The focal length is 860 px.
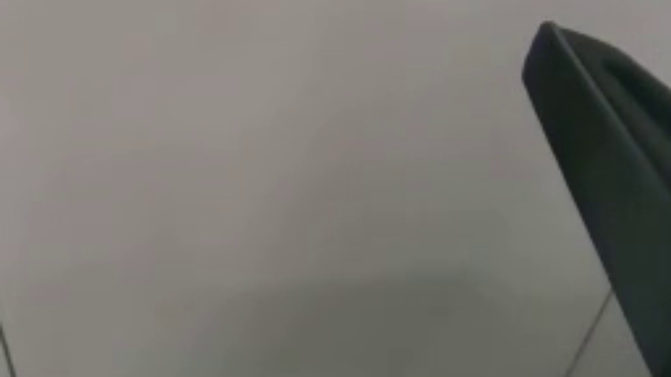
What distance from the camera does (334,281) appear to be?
0.549 m

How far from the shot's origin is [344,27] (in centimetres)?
39.2

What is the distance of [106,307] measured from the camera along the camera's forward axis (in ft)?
1.748

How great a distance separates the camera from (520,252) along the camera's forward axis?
0.558m

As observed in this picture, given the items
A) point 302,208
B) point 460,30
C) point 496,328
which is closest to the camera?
point 460,30

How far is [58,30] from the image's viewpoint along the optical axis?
1.178ft

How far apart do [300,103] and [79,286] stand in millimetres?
193

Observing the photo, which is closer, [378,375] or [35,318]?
[35,318]

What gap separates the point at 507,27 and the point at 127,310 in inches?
11.40

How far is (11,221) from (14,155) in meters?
0.055

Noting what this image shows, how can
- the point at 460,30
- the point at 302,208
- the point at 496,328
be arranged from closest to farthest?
the point at 460,30 → the point at 302,208 → the point at 496,328

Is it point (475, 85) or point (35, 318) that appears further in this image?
point (35, 318)

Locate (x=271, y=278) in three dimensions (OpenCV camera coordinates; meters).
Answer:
(-0.042, 0.055, 0.536)

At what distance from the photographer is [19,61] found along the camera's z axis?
36.8 centimetres

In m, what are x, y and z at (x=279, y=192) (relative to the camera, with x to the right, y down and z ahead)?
(-0.033, 0.002, 0.473)

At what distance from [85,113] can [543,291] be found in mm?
332

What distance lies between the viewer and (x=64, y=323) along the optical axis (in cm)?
53.8

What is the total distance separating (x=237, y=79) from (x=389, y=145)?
9.7cm

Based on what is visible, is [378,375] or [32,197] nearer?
[32,197]

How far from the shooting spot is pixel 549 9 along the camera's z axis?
1.343 feet

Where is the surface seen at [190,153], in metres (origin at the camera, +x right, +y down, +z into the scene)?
(-0.076, -0.018, 0.437)

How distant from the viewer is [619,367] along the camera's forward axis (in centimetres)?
68.8

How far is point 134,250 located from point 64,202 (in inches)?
2.30
